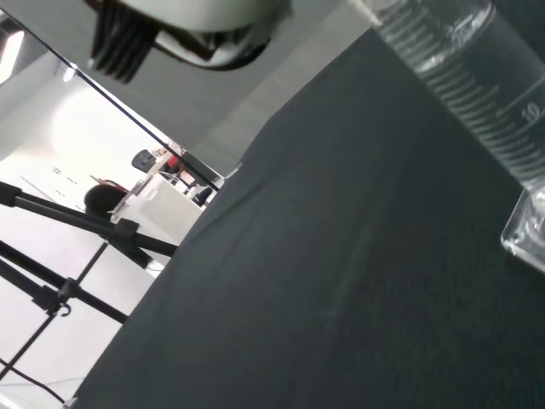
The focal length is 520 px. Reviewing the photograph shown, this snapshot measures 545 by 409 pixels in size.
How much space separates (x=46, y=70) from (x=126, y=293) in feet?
15.666

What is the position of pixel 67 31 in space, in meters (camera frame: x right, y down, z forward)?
(-0.763, -0.643, 1.934)

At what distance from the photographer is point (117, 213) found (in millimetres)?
2599

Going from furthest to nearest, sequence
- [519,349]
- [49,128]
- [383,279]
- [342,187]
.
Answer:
1. [49,128]
2. [342,187]
3. [383,279]
4. [519,349]

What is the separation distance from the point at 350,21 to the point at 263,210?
4.034 feet

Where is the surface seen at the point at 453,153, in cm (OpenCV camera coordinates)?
(9.3, -2.7, 27.3)

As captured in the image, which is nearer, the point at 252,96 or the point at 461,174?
the point at 461,174

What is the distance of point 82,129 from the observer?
6.348 meters

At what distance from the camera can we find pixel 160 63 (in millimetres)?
1927

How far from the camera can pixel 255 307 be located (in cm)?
34.2

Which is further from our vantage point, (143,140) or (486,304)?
(143,140)

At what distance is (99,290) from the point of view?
243.7cm

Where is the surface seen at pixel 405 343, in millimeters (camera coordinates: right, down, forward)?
(49, 52, 195)

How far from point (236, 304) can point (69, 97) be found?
21.779 ft

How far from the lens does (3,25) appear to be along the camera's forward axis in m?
5.940

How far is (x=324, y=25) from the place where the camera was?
1.611 m

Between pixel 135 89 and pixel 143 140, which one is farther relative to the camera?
pixel 143 140

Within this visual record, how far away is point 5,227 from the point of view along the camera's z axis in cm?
218.9

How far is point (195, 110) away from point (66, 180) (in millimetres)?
4639

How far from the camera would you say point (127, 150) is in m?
6.467

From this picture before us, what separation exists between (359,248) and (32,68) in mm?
6895

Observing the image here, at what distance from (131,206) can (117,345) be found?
2.028 meters

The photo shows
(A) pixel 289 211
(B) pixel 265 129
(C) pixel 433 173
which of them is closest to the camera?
(C) pixel 433 173
